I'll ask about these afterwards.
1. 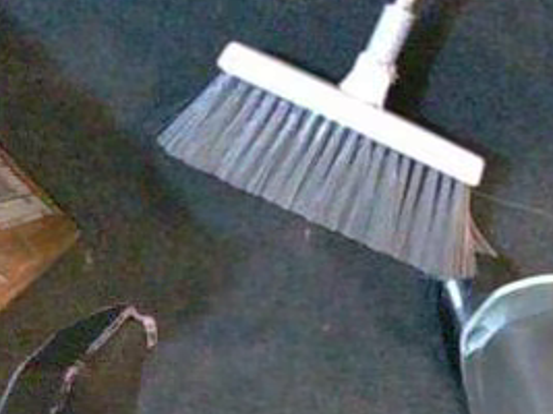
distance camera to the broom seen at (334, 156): 24 inches
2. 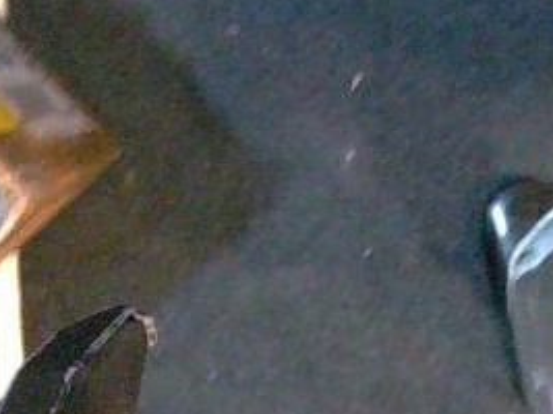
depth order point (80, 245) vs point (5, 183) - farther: Point (80, 245)
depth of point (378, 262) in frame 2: 25 inches
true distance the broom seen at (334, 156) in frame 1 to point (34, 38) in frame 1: 9 inches
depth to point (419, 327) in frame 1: 25 inches
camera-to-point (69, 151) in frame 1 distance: 25 inches
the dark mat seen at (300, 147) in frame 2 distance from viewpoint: 25 inches
